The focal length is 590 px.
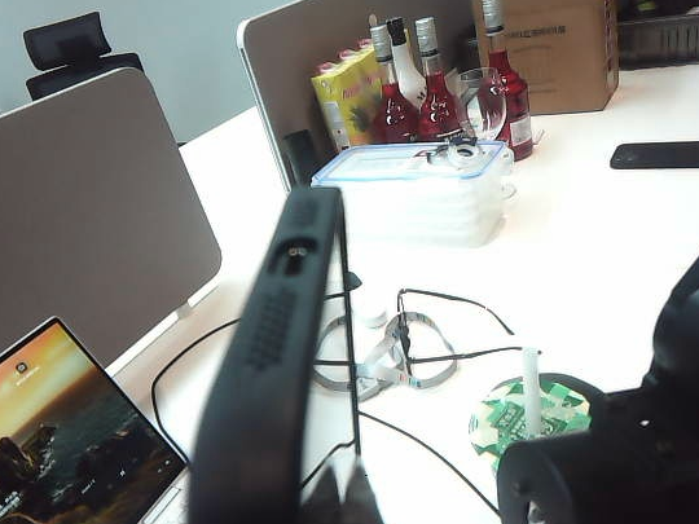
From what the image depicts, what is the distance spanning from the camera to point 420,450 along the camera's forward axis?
21.72 inches

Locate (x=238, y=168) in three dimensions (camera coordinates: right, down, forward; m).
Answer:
(-0.272, -0.230, 1.459)

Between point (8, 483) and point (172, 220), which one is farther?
point (172, 220)

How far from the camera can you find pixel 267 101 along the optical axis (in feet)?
3.238

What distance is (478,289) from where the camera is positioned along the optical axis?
2.465ft

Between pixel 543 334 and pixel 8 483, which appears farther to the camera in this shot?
pixel 543 334

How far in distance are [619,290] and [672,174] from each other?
320mm

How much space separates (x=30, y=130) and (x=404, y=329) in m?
0.473

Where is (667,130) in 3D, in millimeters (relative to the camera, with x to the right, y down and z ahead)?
(563, -234, 1020)

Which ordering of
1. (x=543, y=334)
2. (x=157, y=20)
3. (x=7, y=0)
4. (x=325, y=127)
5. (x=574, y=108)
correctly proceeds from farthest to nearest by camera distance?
(x=7, y=0) > (x=157, y=20) > (x=574, y=108) > (x=325, y=127) > (x=543, y=334)

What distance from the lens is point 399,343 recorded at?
673mm

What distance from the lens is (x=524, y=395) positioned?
41.0 cm

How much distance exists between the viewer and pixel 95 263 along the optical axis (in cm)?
74.6

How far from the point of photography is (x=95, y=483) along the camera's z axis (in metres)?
0.541

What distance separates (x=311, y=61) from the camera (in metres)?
1.072

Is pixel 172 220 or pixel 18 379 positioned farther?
pixel 172 220

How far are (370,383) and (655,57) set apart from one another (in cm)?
113.2

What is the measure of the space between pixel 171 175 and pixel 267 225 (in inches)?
11.44

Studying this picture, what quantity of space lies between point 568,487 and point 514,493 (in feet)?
0.124

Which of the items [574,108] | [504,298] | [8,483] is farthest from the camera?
[574,108]

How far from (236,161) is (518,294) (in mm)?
991

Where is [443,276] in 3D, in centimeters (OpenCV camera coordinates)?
(12.9, 2.0, 80.0)

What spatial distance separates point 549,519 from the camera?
0.207 meters
